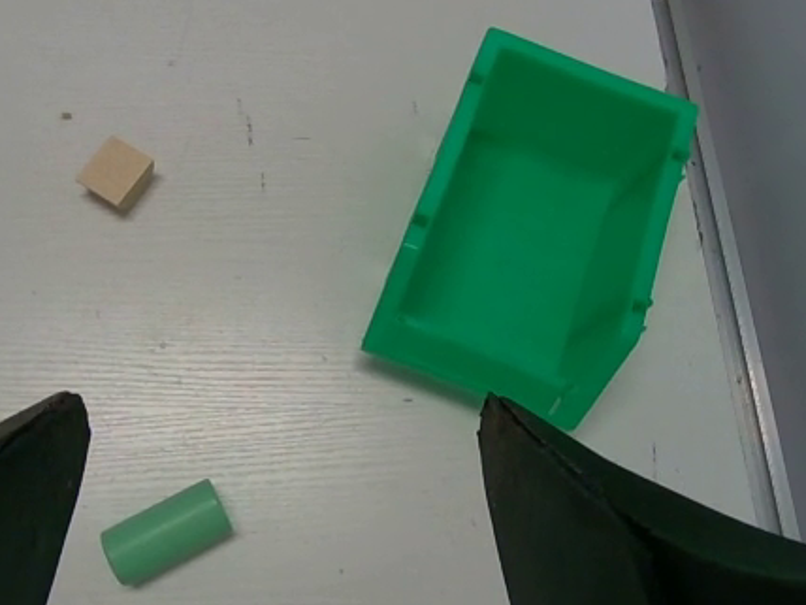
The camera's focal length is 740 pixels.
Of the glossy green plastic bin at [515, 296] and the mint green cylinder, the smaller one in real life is the mint green cylinder.
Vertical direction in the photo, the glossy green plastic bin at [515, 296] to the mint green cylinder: down.
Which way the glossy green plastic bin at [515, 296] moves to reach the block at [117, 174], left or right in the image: left.
